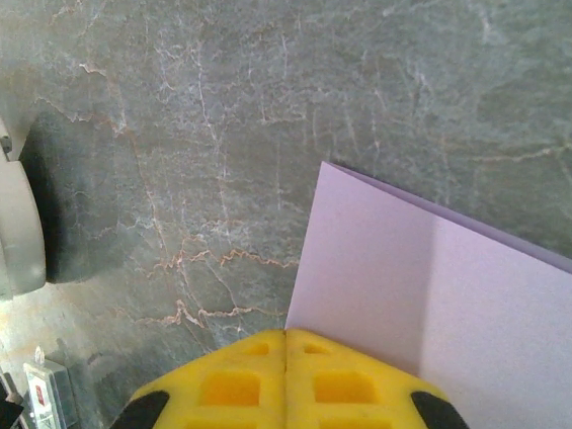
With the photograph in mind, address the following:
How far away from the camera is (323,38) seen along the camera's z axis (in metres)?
0.07

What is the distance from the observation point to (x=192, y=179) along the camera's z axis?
0.11m

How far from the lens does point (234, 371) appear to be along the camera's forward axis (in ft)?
0.24

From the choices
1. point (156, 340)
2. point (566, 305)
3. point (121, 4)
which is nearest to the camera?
point (566, 305)

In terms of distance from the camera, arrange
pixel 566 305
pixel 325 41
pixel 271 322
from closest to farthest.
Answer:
pixel 566 305 → pixel 325 41 → pixel 271 322

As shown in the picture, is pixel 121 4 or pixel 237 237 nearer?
pixel 237 237

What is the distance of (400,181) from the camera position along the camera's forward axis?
0.07 meters

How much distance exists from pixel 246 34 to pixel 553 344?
3.26 inches

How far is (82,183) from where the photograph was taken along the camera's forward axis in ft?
0.56

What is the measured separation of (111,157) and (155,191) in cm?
3.2

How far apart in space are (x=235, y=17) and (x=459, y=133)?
0.194 ft

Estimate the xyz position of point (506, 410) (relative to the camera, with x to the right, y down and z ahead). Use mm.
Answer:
(34, 30, 62)

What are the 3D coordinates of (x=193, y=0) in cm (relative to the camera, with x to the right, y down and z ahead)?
(-2.4, -5.5, 10.0)

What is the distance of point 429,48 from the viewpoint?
62 mm

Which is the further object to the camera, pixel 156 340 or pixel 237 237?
pixel 156 340

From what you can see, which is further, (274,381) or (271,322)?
(271,322)

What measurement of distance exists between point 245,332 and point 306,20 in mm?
78

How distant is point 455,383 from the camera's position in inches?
2.62

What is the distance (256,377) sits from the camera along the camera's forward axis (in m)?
0.07

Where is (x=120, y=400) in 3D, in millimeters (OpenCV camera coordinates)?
(-74, 84, 181)

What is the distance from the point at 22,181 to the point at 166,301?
10.4cm

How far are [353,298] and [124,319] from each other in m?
0.12

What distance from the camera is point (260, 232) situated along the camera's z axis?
0.10 m
